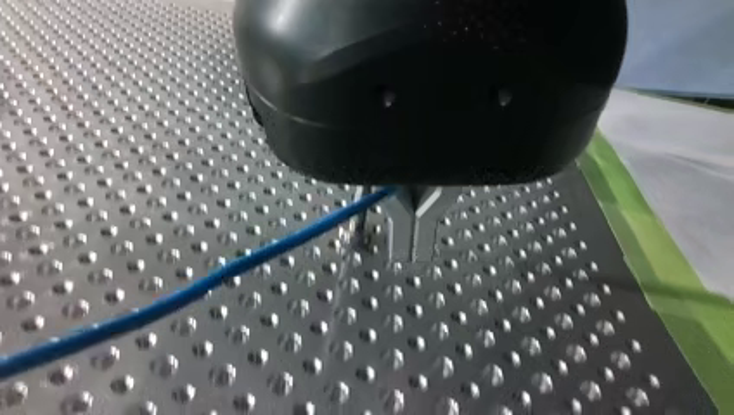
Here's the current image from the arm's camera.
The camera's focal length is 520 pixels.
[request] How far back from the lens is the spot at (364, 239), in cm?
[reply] 26.9 cm
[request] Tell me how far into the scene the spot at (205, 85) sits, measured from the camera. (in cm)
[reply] 40.7 cm
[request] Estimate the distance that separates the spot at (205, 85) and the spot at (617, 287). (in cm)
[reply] 32.1 cm
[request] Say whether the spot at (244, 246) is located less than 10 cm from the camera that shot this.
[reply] No
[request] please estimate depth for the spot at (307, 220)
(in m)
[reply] 0.274 m
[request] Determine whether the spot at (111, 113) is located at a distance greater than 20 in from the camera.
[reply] No
